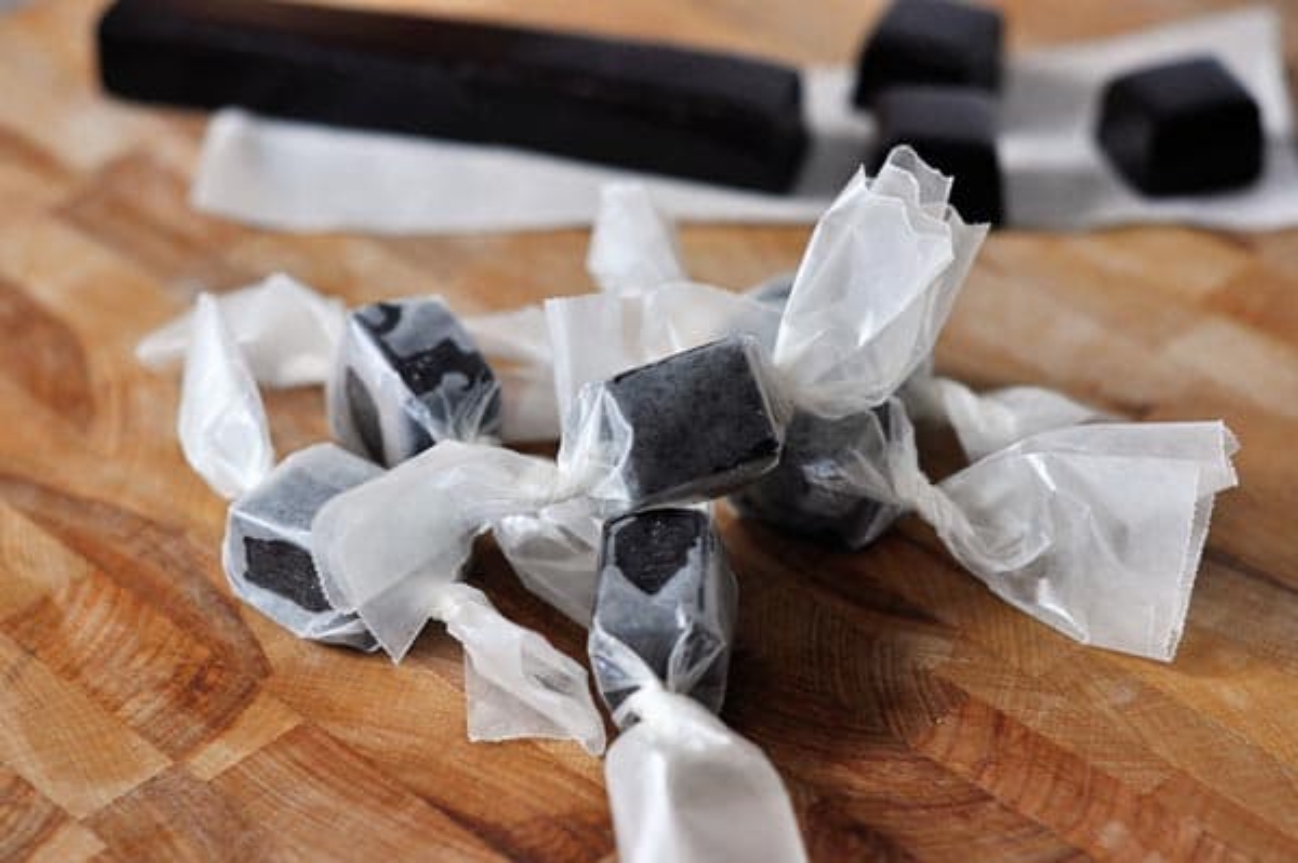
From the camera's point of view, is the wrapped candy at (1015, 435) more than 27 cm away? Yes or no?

Yes

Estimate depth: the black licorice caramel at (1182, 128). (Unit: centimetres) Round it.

Roughly 43 cm from the viewpoint.

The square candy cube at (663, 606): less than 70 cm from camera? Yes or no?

Yes

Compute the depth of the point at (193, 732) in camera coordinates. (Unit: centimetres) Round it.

Looks like 35 cm.

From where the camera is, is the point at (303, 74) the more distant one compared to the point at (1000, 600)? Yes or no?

Yes

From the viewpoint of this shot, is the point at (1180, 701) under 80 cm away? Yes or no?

Yes

